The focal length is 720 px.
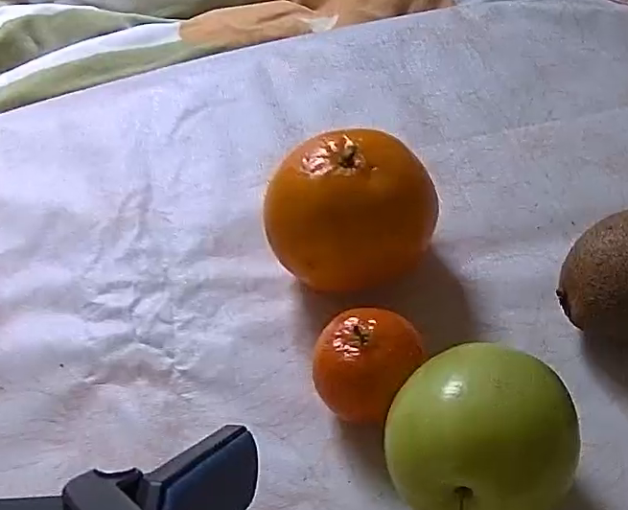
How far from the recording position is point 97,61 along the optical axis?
0.685 m

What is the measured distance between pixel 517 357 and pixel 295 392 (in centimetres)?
8.2

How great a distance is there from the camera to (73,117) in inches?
14.05

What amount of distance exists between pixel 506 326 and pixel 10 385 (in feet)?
0.610

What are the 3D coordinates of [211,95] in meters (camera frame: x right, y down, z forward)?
(-0.053, -0.080, 0.354)

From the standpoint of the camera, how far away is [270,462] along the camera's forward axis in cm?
22.2

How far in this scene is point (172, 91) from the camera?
36.1 centimetres

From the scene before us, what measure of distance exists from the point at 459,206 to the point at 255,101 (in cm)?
12.1

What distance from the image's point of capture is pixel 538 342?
23.9cm

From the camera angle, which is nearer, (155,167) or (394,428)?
(394,428)

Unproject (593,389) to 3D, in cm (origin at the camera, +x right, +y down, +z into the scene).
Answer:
(9.3, 4.6, 22.4)

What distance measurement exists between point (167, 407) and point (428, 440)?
102 millimetres

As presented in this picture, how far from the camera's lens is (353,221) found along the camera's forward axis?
234 mm

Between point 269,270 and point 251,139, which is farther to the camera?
point 251,139

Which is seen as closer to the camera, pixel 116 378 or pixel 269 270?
pixel 116 378

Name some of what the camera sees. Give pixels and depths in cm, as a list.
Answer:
- small mandarin [367,363]: 20.9 cm
- green apple [481,439]: 17.1 cm
- white cloth [159,278]: 27.7 cm
- large orange [349,210]: 23.4 cm

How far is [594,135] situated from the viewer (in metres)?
0.307

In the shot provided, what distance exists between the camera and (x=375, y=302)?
0.258m
